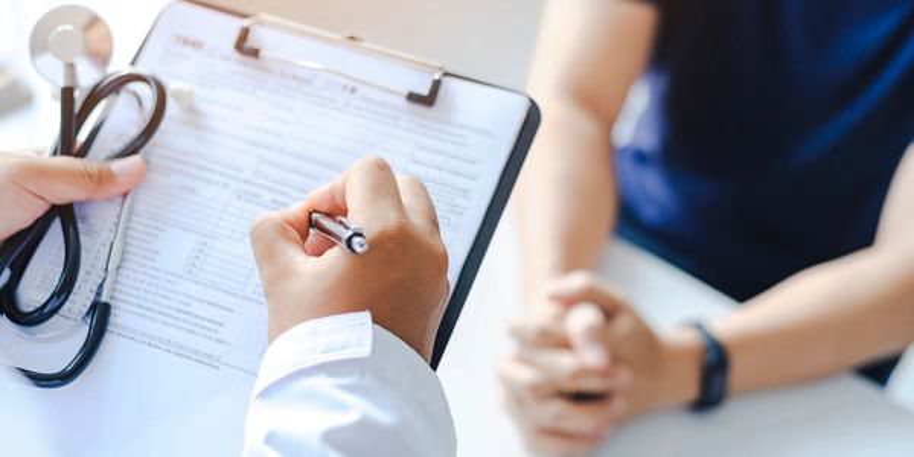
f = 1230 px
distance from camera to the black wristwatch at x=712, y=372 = 79.3 cm
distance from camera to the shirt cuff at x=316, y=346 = 61.1 cm
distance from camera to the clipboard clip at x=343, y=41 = 75.1 cm
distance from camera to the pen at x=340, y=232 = 62.5 cm
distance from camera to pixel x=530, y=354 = 79.3 cm
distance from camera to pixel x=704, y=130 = 95.7 cm
